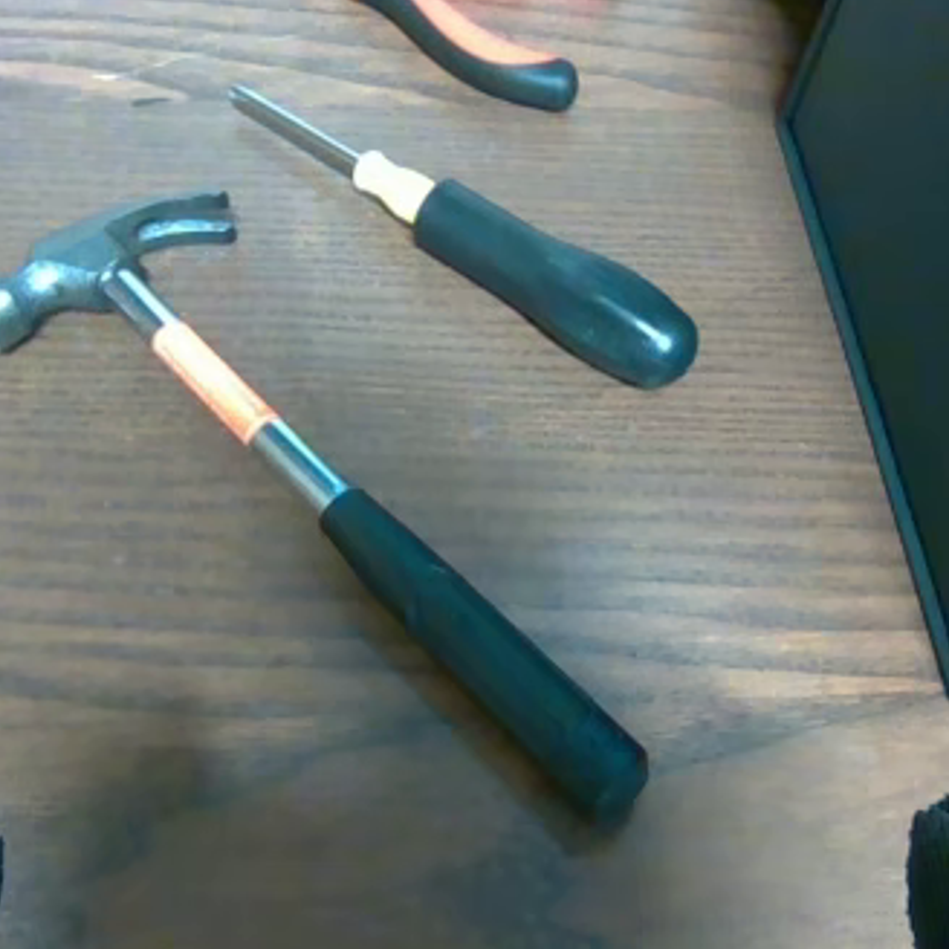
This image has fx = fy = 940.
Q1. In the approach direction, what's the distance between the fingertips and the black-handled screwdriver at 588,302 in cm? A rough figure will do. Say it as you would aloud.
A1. Fifteen centimetres.

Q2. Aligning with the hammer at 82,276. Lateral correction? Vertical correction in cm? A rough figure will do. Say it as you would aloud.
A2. Nine centimetres left / three centimetres up.

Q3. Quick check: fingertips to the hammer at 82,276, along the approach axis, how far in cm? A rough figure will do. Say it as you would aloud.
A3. Fifteen centimetres.

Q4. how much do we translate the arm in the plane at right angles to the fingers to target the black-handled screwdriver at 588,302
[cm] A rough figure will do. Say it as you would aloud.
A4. Three centimetres right / two centimetres up.

